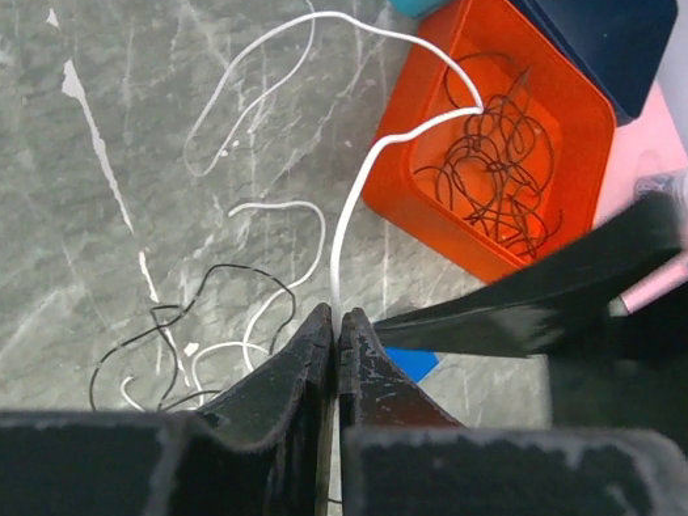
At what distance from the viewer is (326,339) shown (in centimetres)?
11.5

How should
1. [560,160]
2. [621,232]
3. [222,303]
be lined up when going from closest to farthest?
[621,232] < [222,303] < [560,160]

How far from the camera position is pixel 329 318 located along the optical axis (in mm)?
129

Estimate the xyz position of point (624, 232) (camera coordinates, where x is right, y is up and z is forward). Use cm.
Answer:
(8.5, 0.8, 16.8)

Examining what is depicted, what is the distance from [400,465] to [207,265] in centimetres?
32.7

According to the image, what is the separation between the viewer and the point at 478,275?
45.1 centimetres

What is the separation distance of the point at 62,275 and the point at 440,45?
29.1 centimetres

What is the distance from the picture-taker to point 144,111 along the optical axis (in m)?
0.335

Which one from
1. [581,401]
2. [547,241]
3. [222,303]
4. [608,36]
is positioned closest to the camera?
[581,401]

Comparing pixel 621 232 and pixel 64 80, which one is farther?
pixel 64 80

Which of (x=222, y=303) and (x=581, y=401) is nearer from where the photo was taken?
(x=581, y=401)

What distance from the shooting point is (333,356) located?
111mm

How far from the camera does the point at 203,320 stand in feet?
1.127

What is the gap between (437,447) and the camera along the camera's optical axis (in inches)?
1.30

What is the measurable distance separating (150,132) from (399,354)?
213 millimetres

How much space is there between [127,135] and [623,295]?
275 mm

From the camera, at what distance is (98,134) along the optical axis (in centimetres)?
32.1

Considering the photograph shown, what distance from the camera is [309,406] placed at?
0.084 meters

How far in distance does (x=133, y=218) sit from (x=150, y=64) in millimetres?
93

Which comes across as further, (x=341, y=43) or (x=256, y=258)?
(x=341, y=43)

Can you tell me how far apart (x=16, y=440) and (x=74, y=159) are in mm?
315

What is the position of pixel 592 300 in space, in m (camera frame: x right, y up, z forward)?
(0.082, -0.014, 0.183)

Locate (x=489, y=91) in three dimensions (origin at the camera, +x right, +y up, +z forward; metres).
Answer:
(0.127, 0.145, 0.484)
